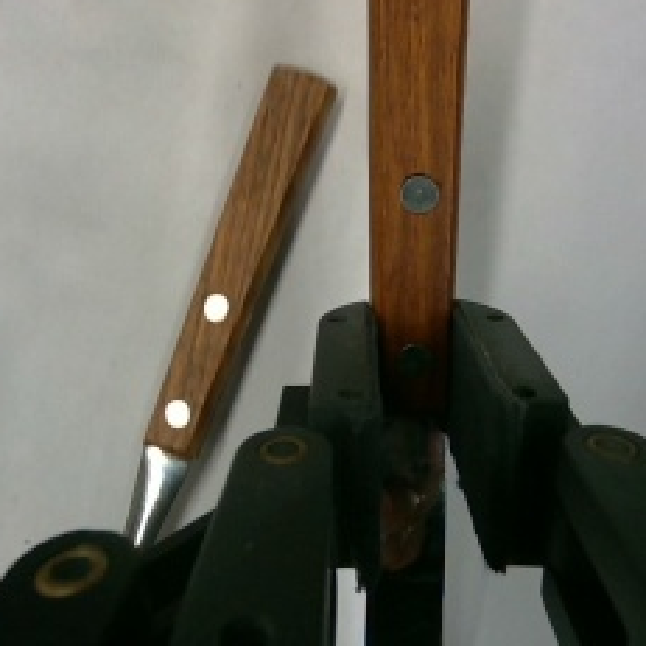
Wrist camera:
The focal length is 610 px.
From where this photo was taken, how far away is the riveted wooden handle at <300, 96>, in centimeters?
14.4 cm
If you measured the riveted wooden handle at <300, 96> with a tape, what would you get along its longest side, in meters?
0.096 m
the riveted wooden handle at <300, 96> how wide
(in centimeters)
1.5 cm
